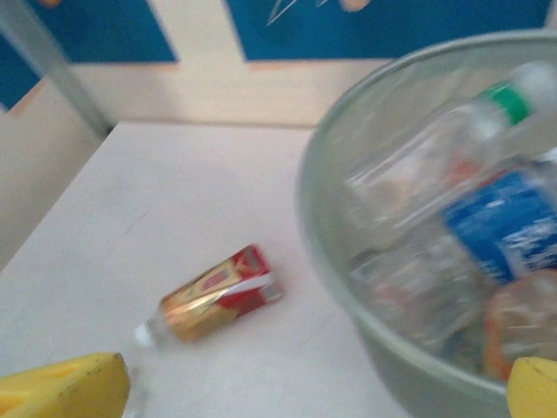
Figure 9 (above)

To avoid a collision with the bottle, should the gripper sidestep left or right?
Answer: left
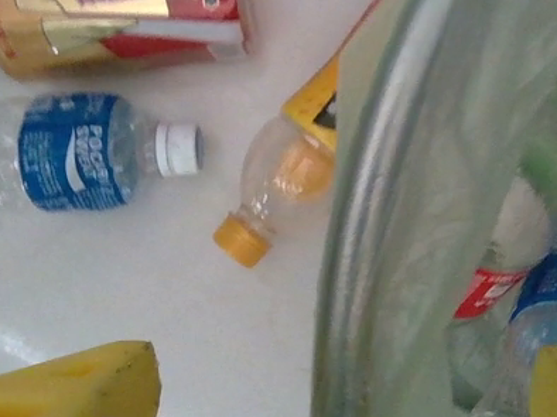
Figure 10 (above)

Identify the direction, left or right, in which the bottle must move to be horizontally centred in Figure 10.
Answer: right
